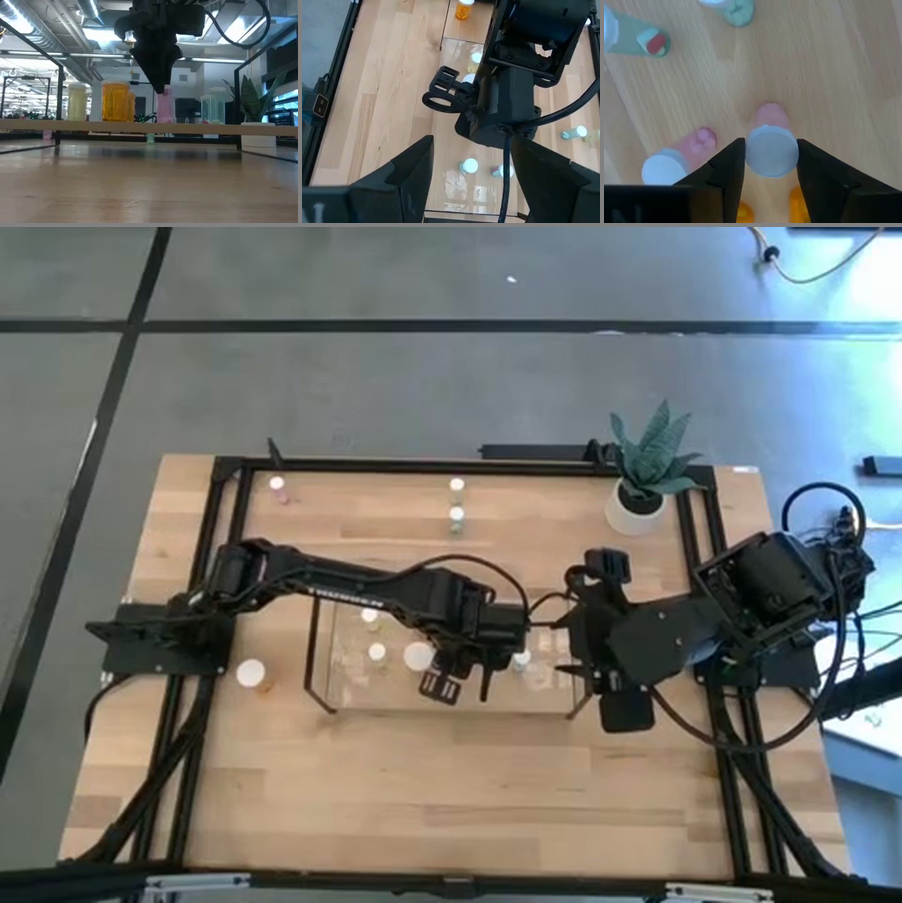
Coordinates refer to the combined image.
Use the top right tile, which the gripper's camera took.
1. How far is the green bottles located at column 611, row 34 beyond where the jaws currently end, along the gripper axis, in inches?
0.7 in.
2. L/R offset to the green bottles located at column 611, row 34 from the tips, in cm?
8.5 cm to the left.
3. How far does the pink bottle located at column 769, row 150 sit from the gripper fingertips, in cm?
1.3 cm.
